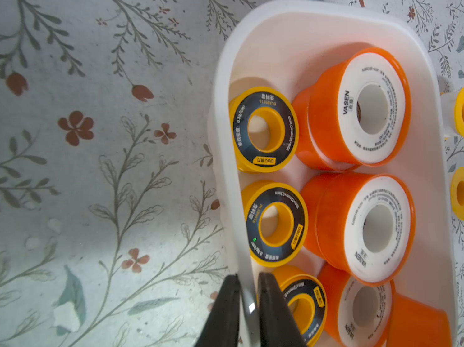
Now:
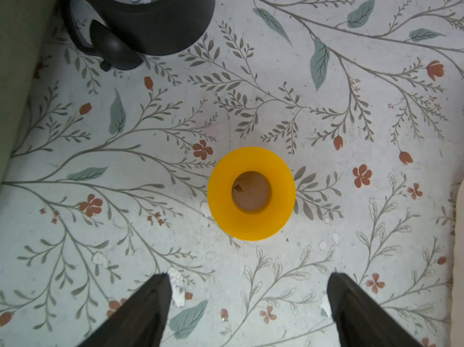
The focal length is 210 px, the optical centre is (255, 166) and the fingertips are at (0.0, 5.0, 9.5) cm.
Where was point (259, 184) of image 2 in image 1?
out of view
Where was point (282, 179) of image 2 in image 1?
out of view
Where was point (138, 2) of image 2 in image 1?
out of view
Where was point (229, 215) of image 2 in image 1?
out of view
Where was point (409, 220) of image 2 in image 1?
[164, 170]
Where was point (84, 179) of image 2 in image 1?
out of view
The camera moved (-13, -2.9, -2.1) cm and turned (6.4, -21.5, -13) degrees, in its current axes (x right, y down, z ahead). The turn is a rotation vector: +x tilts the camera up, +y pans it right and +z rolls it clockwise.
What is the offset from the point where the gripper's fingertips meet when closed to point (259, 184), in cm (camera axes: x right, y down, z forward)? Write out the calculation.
In image 1: out of view, so can't triangulate
Depth by eye ≈ 16.2 cm
Right of the camera = (x − centre x) × depth / focal length = (259 − 255) × 16.2 / 210 = 0.3 cm
Down from the camera = (y − centre y) × depth / focal length = (184 − 166) × 16.2 / 210 = 1.4 cm
From the fingertips = (right, down, depth) − fingertips = (0.3, 1.4, 16.2) − (0.0, 5.0, 9.5) = (0.3, -3.6, 6.7) cm
Between the fingers? no
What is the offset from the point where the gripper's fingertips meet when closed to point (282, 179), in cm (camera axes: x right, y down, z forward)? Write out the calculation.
In image 1: out of view, so can't triangulate
Depth by eye ≈ 13.9 cm
Right of the camera = (x − centre x) × depth / focal length = (282 − 255) × 13.9 / 210 = 1.8 cm
Down from the camera = (y − centre y) × depth / focal length = (179 − 166) × 13.9 / 210 = 0.9 cm
From the fingertips = (right, down, depth) − fingertips = (1.8, 0.9, 13.9) − (0.0, 5.0, 9.5) = (1.8, -4.1, 4.4) cm
Between the fingers? no
